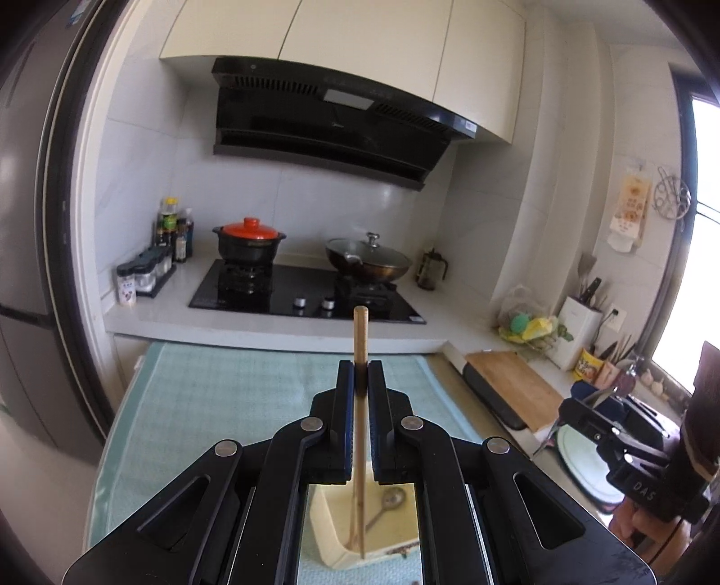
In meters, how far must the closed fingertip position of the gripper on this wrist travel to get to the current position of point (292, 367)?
0.570

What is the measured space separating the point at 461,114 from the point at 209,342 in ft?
3.435

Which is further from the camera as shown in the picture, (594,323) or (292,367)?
(594,323)

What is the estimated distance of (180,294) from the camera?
0.722m

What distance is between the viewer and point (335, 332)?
752 millimetres

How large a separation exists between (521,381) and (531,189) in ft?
2.216

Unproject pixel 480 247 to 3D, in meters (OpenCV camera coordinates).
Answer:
(0.500, -0.207, 1.039)

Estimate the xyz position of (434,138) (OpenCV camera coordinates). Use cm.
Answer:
(29.8, -62.4, 92.9)

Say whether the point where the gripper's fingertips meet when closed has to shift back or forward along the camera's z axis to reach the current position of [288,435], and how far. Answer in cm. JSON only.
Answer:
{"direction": "back", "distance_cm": 6.0}

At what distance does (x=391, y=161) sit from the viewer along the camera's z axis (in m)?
1.023

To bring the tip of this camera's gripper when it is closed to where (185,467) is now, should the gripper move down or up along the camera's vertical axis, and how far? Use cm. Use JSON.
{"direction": "down", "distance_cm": 24.8}

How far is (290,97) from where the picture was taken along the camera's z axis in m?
0.735

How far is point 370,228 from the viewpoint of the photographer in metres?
1.247

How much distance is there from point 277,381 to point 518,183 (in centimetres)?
101.5

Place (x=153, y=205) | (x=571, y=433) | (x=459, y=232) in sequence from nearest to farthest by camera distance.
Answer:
(x=571, y=433) < (x=153, y=205) < (x=459, y=232)

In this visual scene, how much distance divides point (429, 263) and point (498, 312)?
41.1 centimetres

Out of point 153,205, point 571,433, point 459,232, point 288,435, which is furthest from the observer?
point 459,232

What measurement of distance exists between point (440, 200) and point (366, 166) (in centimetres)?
45.3

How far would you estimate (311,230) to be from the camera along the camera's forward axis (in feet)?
3.859

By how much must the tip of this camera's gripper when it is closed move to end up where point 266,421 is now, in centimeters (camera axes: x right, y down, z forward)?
(-17.9, 20.8, 35.9)

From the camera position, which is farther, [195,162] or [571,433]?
[195,162]

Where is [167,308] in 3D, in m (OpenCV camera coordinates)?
(-0.526, 0.027, 0.638)

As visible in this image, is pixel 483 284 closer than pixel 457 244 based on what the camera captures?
Yes

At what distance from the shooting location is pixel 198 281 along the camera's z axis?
2.725 ft

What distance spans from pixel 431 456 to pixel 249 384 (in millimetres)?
588

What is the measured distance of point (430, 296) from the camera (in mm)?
1204

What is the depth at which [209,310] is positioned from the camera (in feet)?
2.265
